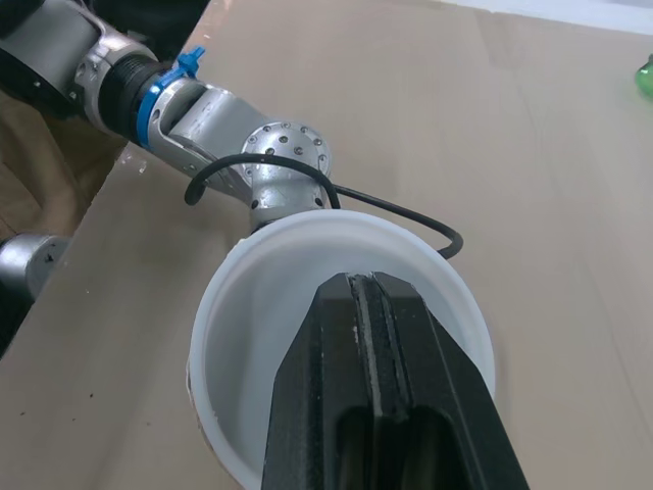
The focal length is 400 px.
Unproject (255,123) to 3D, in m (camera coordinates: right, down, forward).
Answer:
(-0.047, -0.082, 0.258)

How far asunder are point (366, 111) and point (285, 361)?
1.169 feet

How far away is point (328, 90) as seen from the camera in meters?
0.400

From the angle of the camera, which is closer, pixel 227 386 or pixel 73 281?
pixel 227 386

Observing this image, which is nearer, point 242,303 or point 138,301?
point 242,303

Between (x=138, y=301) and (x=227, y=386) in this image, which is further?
(x=138, y=301)

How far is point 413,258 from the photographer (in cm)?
10.4

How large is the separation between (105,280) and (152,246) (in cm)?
3.6

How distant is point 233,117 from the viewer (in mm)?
252

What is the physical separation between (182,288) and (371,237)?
185mm

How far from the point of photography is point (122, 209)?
28.4 cm

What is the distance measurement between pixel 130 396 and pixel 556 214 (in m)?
0.341

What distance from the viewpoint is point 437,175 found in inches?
13.51

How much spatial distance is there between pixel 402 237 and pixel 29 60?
10.74 inches

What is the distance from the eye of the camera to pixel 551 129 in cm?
40.9

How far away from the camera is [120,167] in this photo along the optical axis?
308 millimetres

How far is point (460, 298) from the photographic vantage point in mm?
100

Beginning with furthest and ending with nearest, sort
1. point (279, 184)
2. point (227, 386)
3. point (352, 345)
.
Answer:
point (279, 184), point (227, 386), point (352, 345)

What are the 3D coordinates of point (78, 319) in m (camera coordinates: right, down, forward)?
(-0.150, 0.042, 0.236)

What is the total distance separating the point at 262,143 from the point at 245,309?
6.36 inches

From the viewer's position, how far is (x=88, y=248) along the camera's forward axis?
26.4 centimetres

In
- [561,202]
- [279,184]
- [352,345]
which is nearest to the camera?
[352,345]

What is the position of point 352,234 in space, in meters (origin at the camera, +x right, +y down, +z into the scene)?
(0.006, -0.004, 0.105)
